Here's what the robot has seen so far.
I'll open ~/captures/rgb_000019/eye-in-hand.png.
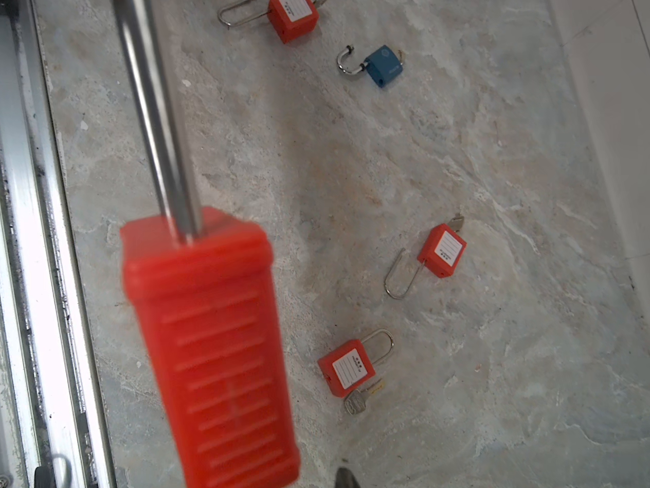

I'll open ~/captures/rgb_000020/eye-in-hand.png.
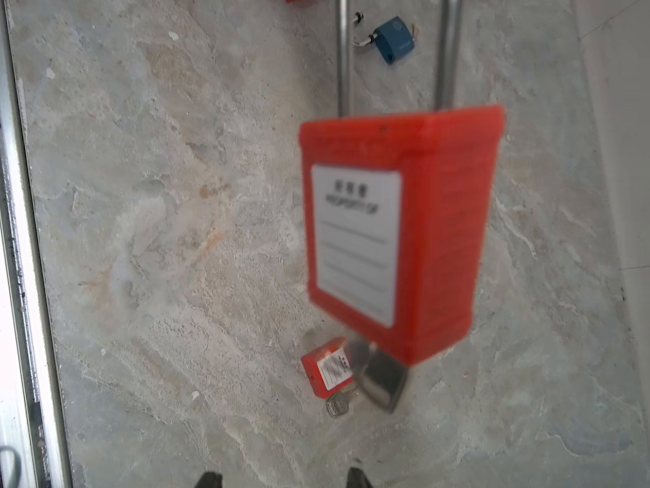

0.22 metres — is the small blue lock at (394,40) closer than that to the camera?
No
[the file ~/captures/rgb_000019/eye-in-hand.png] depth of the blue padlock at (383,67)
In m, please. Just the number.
0.464
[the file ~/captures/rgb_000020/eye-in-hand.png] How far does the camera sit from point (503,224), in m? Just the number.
0.480
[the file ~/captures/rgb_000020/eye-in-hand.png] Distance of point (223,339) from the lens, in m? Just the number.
0.296
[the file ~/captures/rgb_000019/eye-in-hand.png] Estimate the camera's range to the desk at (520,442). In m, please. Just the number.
0.432
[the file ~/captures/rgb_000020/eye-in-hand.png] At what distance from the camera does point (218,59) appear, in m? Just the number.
0.344
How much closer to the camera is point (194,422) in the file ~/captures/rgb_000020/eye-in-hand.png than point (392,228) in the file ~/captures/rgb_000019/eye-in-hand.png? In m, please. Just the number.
0.160
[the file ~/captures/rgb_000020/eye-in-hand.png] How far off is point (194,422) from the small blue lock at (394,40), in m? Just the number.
0.424
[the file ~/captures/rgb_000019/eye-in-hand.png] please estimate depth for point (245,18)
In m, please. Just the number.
0.415
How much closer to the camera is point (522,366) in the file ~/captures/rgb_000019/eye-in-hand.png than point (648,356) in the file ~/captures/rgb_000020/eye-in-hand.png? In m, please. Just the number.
0.114
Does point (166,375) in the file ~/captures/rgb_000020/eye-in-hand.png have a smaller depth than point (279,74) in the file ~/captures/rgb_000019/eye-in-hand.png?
Yes
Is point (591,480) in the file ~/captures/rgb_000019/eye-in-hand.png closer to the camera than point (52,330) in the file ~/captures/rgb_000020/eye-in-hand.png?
No
